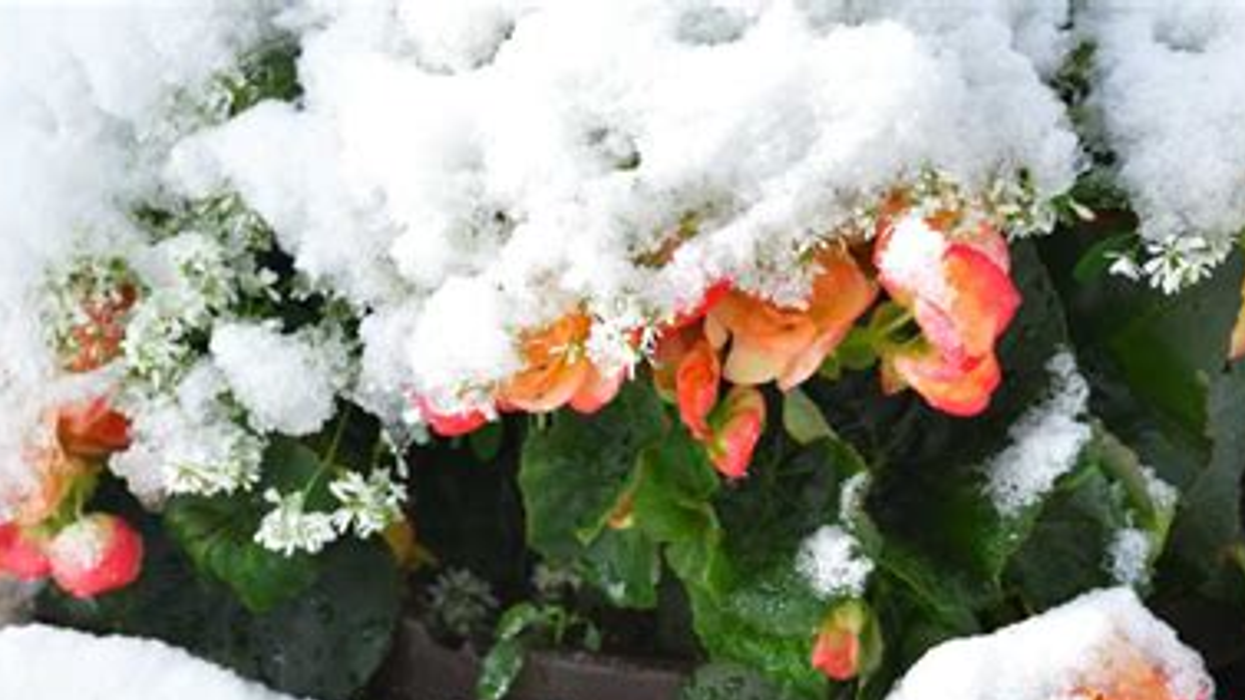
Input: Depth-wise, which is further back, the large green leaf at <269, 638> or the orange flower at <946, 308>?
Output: the large green leaf
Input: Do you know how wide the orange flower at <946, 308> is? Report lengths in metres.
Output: 0.056 metres
